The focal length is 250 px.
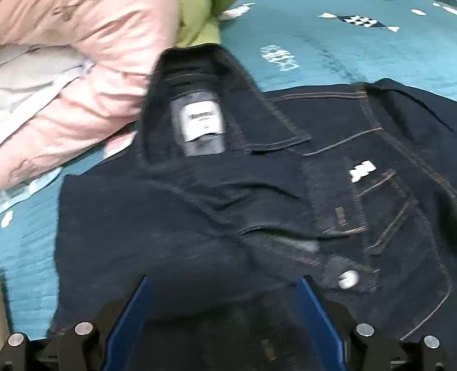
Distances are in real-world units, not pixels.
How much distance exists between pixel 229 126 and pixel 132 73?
14.0 cm

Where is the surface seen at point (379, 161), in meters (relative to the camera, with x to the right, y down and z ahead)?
(0.151, -0.028, 0.221)

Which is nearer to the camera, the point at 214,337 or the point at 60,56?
the point at 214,337

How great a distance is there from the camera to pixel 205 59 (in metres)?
0.29

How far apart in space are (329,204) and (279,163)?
6.5 centimetres

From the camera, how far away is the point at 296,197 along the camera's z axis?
217mm

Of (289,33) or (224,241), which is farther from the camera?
(289,33)

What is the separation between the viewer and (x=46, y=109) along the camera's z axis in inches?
11.26

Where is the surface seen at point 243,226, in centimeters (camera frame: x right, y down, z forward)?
(1.3, 3.5, 21.4)

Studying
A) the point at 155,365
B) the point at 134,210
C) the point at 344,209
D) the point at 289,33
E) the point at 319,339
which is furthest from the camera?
the point at 289,33

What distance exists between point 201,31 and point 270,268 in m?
0.39

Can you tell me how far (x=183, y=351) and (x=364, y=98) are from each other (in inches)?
14.01

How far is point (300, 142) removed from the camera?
0.860 feet

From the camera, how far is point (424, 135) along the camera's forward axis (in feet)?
0.75

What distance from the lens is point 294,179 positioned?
232 mm

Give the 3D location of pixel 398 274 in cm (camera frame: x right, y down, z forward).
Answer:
(13.8, 6.7, 16.0)

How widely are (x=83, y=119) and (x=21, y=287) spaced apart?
25.4 centimetres

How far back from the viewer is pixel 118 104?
0.29 meters

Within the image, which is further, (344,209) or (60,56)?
(60,56)

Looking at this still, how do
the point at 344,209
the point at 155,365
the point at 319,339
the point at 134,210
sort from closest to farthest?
the point at 319,339 < the point at 155,365 < the point at 344,209 < the point at 134,210

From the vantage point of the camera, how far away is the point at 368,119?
0.881 feet

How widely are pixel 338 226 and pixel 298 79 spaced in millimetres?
247

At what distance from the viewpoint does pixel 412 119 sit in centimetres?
24.4
